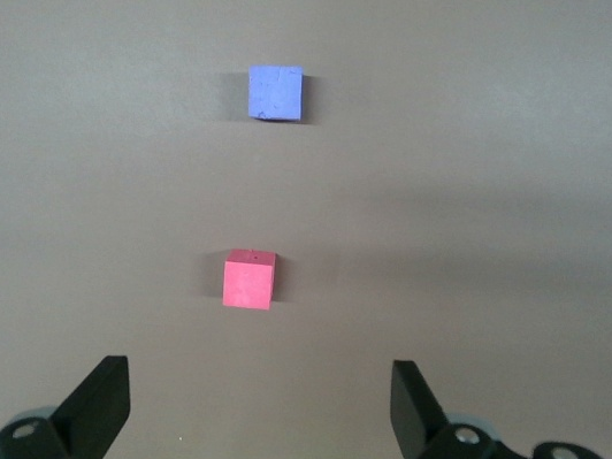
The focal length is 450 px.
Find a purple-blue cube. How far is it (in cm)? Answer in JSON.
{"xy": [276, 85], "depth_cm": 51.6}
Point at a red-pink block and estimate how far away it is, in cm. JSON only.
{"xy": [247, 268], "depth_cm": 55.6}
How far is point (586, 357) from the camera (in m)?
0.627
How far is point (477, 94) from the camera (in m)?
0.569
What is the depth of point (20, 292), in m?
0.631
